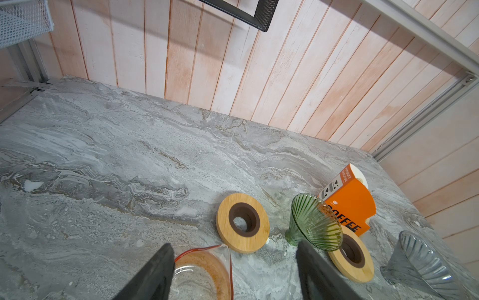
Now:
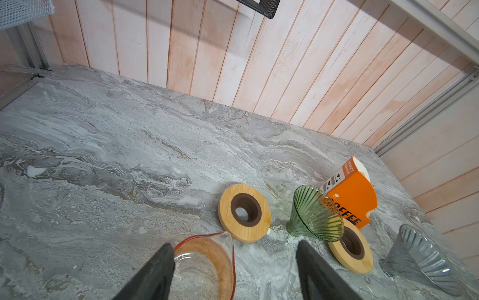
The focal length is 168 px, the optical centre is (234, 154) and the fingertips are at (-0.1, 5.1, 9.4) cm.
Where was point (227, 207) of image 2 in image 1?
[225, 217]
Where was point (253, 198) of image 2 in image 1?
[251, 208]
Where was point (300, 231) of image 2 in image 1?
[299, 240]
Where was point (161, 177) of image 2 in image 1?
[159, 188]
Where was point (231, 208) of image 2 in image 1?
[229, 218]
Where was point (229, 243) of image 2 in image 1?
[227, 255]
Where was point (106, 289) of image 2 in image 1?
out of view
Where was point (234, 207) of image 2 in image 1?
[232, 217]
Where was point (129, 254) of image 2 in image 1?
[126, 268]
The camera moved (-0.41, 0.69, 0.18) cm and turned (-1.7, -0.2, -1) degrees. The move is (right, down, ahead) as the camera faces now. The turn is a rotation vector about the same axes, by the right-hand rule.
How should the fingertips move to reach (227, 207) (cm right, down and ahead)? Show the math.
Same point in image 1: (225, 217)
Lens distortion: small
With the camera's turn undone = (225, 217) rotated by (1.7, 0.2, 1) degrees = (225, 211)
Shift in y = 211 − 207 = 4 px, too small to triangulate
Depth ≈ 29.4 cm
Right of the camera ≈ -1.3 cm
Down from the camera ≈ 8.7 cm
From the fingertips = (right, down, depth) − fingertips = (-1.3, 8.7, 29.4) − (-0.1, 5.1, 9.4) = (-1.2, 3.6, 20.0) cm
Would the fingertips close on that exact spot? no
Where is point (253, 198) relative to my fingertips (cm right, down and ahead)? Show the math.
Same point in image 1: (251, 208)
Lens distortion: small
With the camera's turn undone = (251, 208) rotated by (1.7, 0.2, 1) degrees = (251, 203)
Shift in y = 203 − 198 = 5 px, too small to triangulate
Depth ≈ 32.4 cm
Right of the camera ≈ 3.6 cm
Down from the camera ≈ 8.0 cm
From the fingertips = (right, down, depth) − fingertips = (3.6, 8.0, 32.4) − (-0.1, 5.1, 9.4) = (3.7, 2.9, 23.0) cm
Would the fingertips close on that exact spot? no
